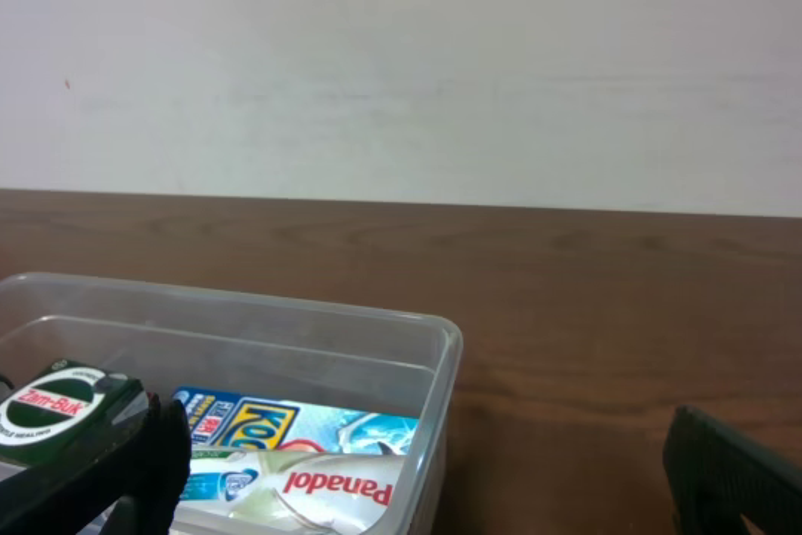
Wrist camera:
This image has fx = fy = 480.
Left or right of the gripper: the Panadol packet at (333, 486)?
left
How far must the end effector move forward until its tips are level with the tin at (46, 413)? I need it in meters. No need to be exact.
0.13 m
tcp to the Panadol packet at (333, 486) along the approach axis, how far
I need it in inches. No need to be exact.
3 in
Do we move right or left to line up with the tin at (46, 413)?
left
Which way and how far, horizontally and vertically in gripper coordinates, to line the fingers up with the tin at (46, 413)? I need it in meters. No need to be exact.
left: 0.21 m / down: 0.11 m
